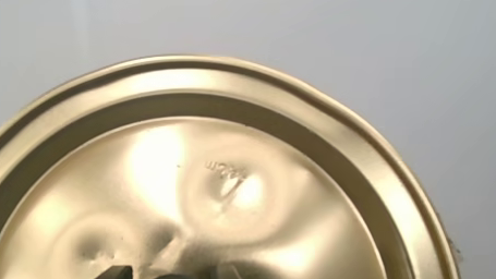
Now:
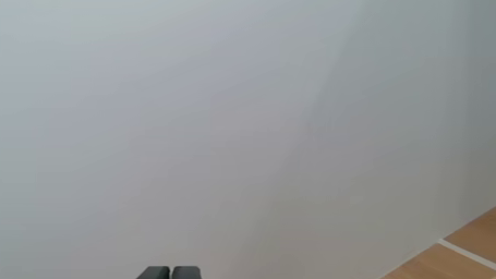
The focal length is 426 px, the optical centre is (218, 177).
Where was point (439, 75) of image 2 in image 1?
out of view
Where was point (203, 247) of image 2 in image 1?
out of view
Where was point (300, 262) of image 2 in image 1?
out of view
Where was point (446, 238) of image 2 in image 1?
out of view
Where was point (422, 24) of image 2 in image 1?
out of view
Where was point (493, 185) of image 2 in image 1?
out of view
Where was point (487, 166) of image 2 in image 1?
out of view
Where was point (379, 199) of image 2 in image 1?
out of view
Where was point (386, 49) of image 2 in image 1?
out of view
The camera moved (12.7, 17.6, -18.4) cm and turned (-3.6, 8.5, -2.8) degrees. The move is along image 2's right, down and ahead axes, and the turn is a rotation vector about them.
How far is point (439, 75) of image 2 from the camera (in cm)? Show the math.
Same point in image 1: out of view, so can't triangulate
Estimated depth ≈ 69.5 cm
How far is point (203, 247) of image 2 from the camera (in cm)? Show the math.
Same point in image 1: out of view, so can't triangulate
Estimated depth ≈ 64.3 cm
